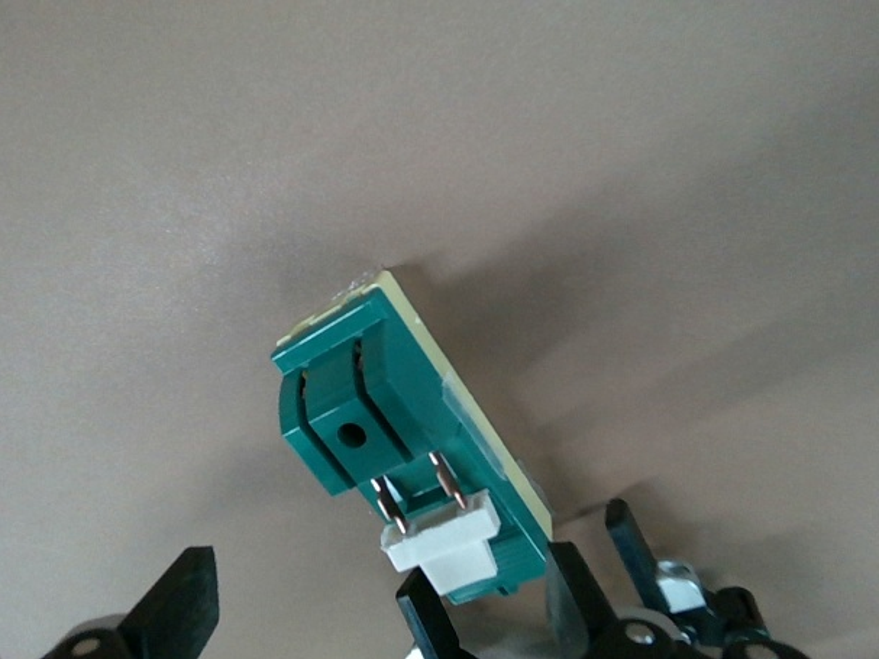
TCP line-up move for the switch located at (374, 407):
Left: 0.2cm, up: 4.4cm.
